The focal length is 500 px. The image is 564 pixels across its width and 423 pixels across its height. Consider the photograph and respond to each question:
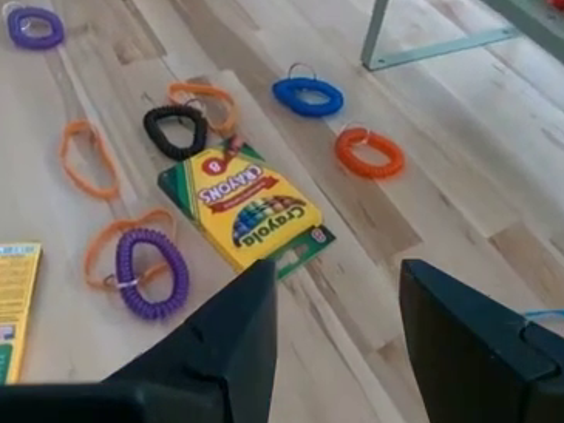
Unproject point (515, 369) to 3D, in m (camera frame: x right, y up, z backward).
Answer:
(0.029, -0.020, -0.061)

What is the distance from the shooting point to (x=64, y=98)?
409 mm

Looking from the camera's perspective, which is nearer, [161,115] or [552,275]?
[552,275]

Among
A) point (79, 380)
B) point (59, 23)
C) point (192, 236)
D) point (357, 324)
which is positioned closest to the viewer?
point (79, 380)

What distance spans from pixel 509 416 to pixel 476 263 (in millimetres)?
303

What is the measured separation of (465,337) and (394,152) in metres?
0.338

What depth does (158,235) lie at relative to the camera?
12.49 inches

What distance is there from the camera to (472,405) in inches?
2.88

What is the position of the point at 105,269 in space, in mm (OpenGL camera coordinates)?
(-110, -36, -317)

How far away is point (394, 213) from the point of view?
36.6cm

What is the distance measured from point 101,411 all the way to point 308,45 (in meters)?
0.488

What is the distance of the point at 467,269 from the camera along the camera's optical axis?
0.342 m

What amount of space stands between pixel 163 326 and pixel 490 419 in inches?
9.98

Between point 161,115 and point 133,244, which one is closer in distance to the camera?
point 133,244

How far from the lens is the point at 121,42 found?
0.461 meters

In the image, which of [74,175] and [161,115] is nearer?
[74,175]

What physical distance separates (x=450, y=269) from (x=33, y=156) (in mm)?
309

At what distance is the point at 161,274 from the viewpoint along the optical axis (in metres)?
0.317

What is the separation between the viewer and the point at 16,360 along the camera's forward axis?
0.269 meters

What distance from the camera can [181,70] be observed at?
44.5 centimetres

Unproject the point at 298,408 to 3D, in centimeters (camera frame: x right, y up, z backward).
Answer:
(1.0, -10.7, -27.6)

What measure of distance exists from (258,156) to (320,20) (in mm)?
222

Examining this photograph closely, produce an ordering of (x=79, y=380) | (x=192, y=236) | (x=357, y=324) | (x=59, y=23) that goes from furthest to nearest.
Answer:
(x=59, y=23) > (x=192, y=236) > (x=357, y=324) > (x=79, y=380)
